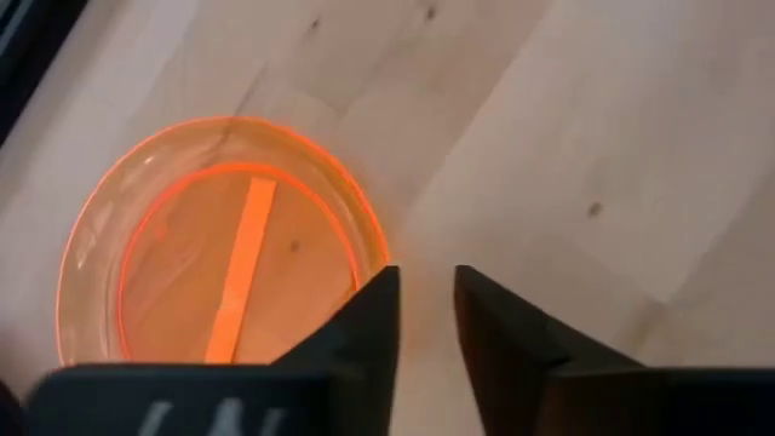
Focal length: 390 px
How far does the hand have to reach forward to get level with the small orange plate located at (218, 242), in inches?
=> 2.0 inches
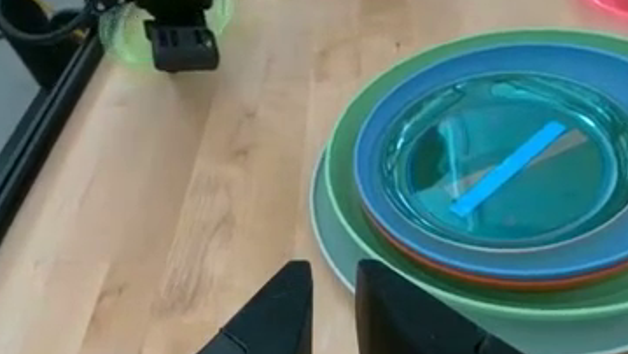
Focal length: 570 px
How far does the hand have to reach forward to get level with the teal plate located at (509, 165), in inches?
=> 10.2 inches
